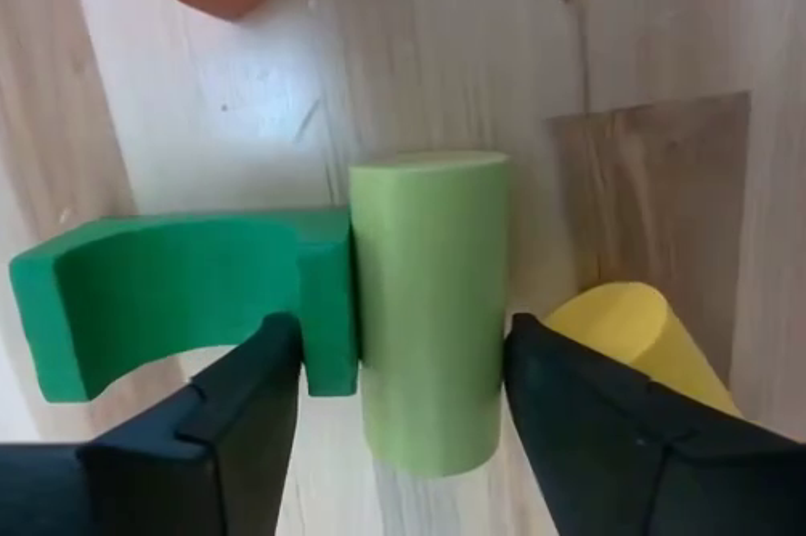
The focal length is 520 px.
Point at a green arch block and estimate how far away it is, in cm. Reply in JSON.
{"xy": [145, 288], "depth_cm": 10.1}
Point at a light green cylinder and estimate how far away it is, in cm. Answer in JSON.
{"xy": [427, 196], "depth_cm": 8.2}
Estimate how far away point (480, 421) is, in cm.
9.6
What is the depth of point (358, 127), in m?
0.10
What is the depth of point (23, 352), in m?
0.12
